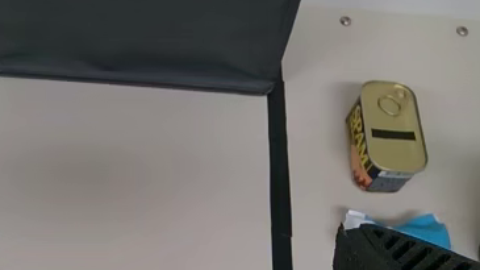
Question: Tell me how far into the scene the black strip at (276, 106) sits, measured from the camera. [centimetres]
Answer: 53.5 cm

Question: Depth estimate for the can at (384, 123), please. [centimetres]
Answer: 48.2 cm

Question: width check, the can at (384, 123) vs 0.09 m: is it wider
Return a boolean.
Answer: false

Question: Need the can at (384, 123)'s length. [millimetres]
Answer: 111 mm

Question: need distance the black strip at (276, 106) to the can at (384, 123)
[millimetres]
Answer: 110 mm

